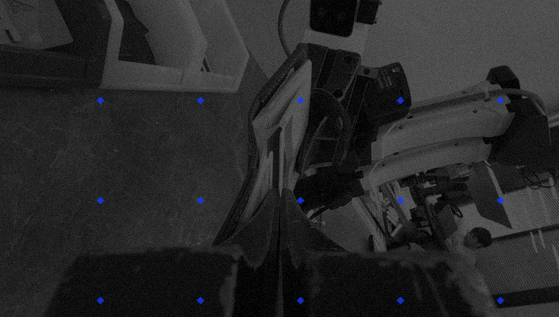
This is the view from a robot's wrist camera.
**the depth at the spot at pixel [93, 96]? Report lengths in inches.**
Its depth is about 11.5 in.

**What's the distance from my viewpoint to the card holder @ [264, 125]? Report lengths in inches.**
It's about 5.4 in away.

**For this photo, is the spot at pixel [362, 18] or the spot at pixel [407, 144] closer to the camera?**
That's the spot at pixel [362, 18].

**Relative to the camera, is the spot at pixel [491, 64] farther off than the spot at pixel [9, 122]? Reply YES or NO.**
YES.

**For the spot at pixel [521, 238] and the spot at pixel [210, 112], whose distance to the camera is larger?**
I'd go with the spot at pixel [521, 238].

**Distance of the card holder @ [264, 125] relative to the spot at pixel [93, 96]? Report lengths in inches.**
The distance is about 9.8 in.

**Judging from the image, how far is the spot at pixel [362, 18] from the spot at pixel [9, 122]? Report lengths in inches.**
Around 12.0 in, point to point.

